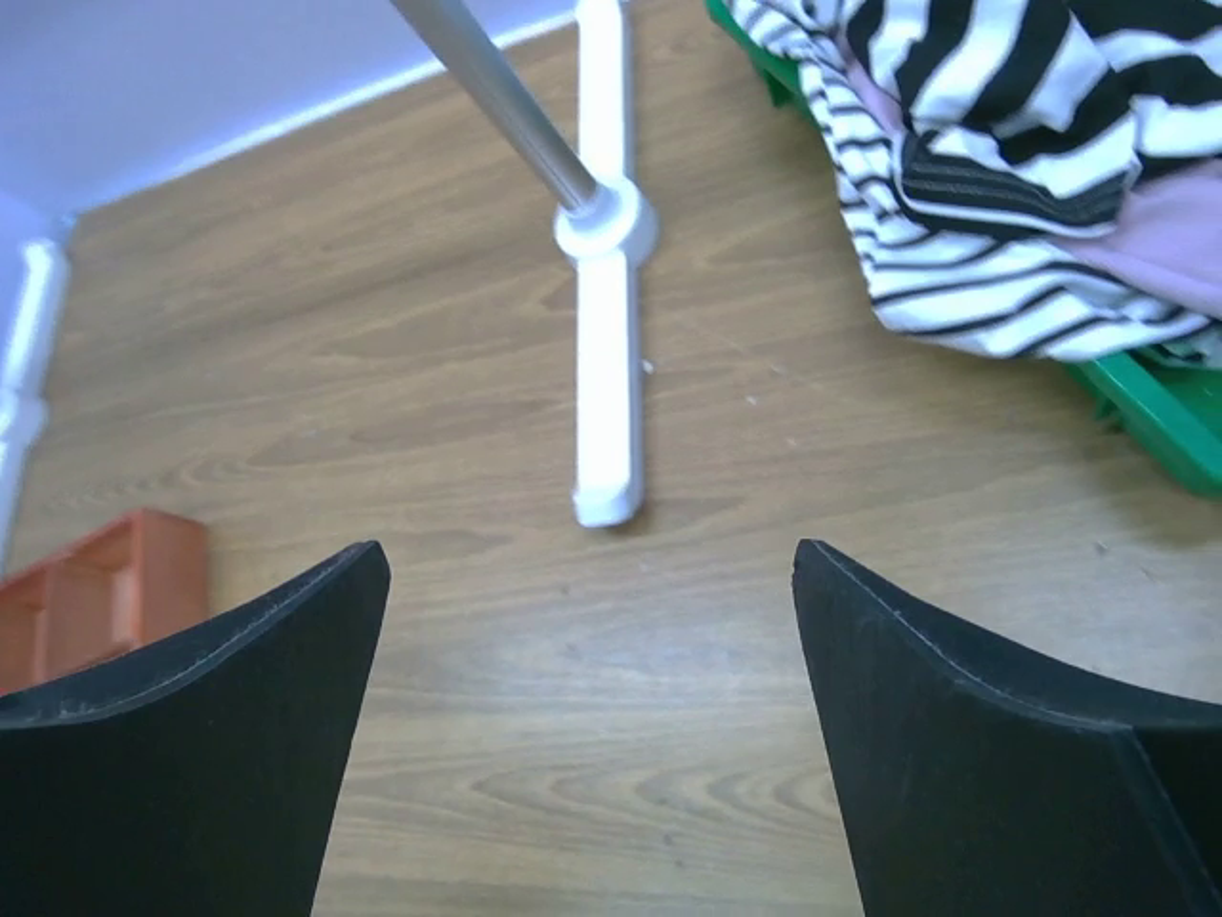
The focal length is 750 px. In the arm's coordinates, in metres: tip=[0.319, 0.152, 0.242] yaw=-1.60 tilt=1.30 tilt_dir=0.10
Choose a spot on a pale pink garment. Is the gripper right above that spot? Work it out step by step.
Pale pink garment: pixel (1169, 258)
Going straight down, the gripper lands at: (810, 682)
Offset right in the picture ≈ 0.165 m
Offset up in the picture ≈ 0.142 m
Picture right, in the arm's axes = (cos(yaw), sin(yaw)) = (cos(-1.60), sin(-1.60)) = (-0.029, -1.000)
Picture up, in the arm's axes = (-sin(yaw), cos(yaw)) = (1.000, -0.029)
Move = offset right * picture right + offset up * picture up = 0.165 * (-0.029, -1.000) + 0.142 * (1.000, -0.029) = (0.137, -0.169) m
New position = tip + move = (0.319, 0.152) + (0.137, -0.169) = (0.456, -0.017) m
Length of the move = sqrt(0.137^2 + (-0.169)^2) = 0.218 m
Lined up (within 0.02 m)? 0.218 >= 0.02, so no
